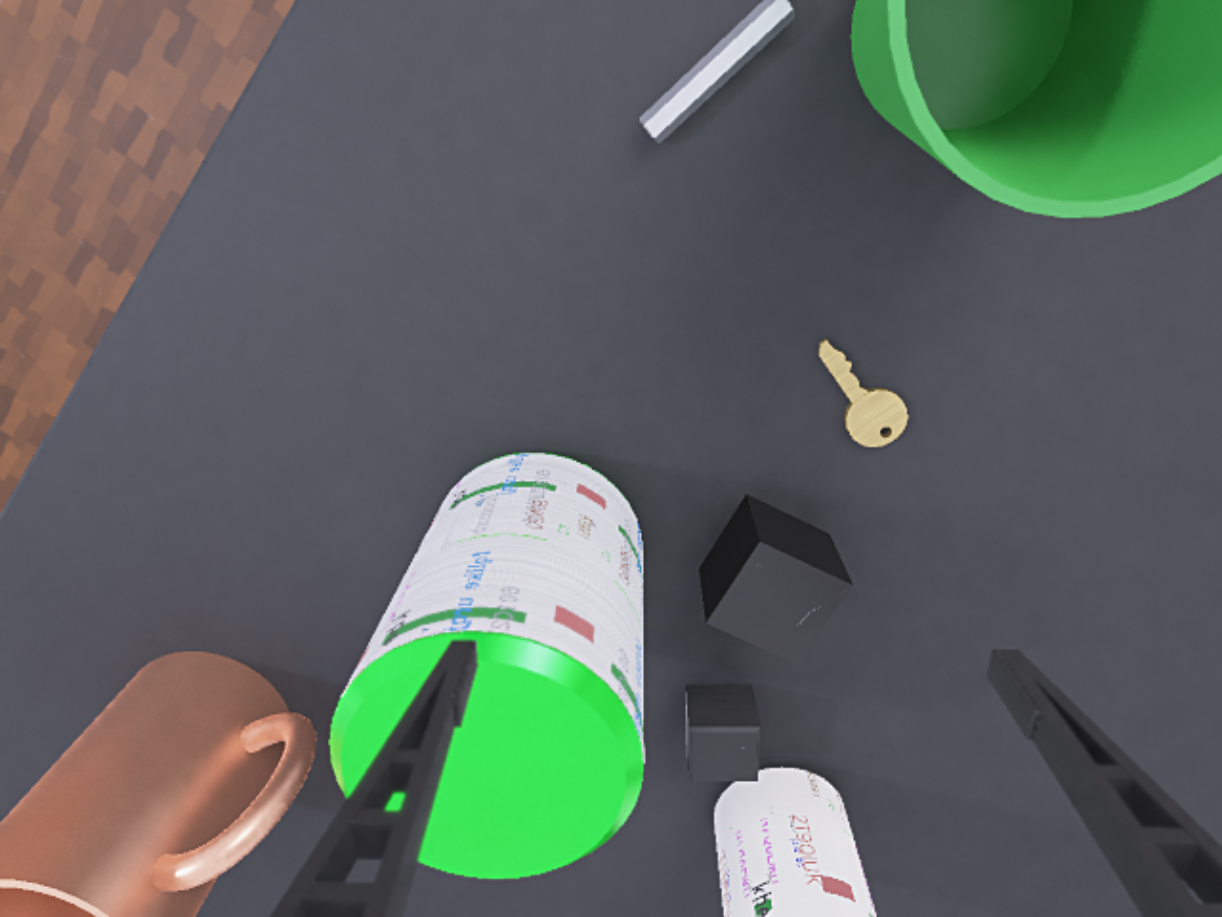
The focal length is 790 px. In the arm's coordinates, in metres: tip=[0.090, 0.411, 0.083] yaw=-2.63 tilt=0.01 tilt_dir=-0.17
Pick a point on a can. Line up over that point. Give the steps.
Can: pixel (541, 677)
Going straight down, the gripper lands at: (687, 395)
Error right in the image ~ -0.036 m
Error up in the image ~ -0.028 m
Image right, in the arm's axes = (cos(yaw), sin(yaw)) = (cos(-2.63), sin(-2.63)) = (-0.872, -0.490)
Image up, in the arm's axes = (-sin(yaw), cos(yaw)) = (0.490, -0.872)
Move = error right * image right + error up * image up = -0.036 * (-0.872, -0.490) + (-0.028) * (0.490, -0.872) = (0.018, 0.042) m
New position = tip + move = (0.090, 0.411) + (0.018, 0.042) = (0.108, 0.453) m
Distance to move = sqrt(0.018**2 + 0.042**2) = 0.046 m
Lined up before the move (within 0.02 m)? 0.046 >= 0.02, so no
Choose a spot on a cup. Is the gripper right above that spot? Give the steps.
Cup: pixel (1053, 94)
Going straight down, the gripper lands at: (687, 395)
Error right in the image ~ 0.092 m
Error up in the image ~ 0.089 m
Image right, in the arm's axes = (cos(yaw), sin(yaw)) = (cos(-2.63), sin(-2.63)) = (-0.872, -0.490)
Image up, in the arm's axes = (-sin(yaw), cos(yaw)) = (0.490, -0.872)
Move = error right * image right + error up * image up = 0.092 * (-0.872, -0.490) + 0.089 * (0.490, -0.872) = (-0.037, -0.123) m
New position = tip + move = (0.090, 0.411) + (-0.037, -0.123) = (0.053, 0.288) m
Distance to move = sqrt((-0.037)**2 + (-0.123)**2) = 0.128 m
Lined up (within 0.02 m)? 0.128 >= 0.02, so no
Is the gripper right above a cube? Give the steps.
Cube: pixel (772, 579)
Going straight down, the gripper lands at: (687, 395)
Error right in the image ~ 0.026 m
Error up in the image ~ -0.049 m
Image right, in the arm's axes = (cos(yaw), sin(yaw)) = (cos(-2.63), sin(-2.63)) = (-0.872, -0.490)
Image up, in the arm's axes = (-sin(yaw), cos(yaw)) = (0.490, -0.872)
Move = error right * image right + error up * image up = 0.026 * (-0.872, -0.490) + (-0.049) * (0.490, -0.872) = (-0.047, 0.030) m
New position = tip + move = (0.090, 0.411) + (-0.047, 0.030) = (0.043, 0.441) m
Distance to move = sqrt((-0.047)**2 + 0.030**2) = 0.056 m
Lined up (within 0.02 m)? 0.056 >= 0.02, so no
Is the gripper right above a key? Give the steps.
Key: pixel (865, 404)
Going straight down, the gripper lands at: (687, 395)
Error right in the image ~ 0.058 m
Error up in the image ~ -0.001 m
Image right, in the arm's axes = (cos(yaw), sin(yaw)) = (cos(-2.63), sin(-2.63)) = (-0.872, -0.490)
Image up, in the arm's axes = (-sin(yaw), cos(yaw)) = (0.490, -0.872)
Move = error right * image right + error up * image up = 0.058 * (-0.872, -0.490) + (-0.001) * (0.490, -0.872) = (-0.051, -0.028) m
New position = tip + move = (0.090, 0.411) + (-0.051, -0.028) = (0.039, 0.383) m
Distance to move = sqrt((-0.051)**2 + (-0.028)**2) = 0.058 m
Lined up (within 0.02 m)? 0.058 >= 0.02, so no
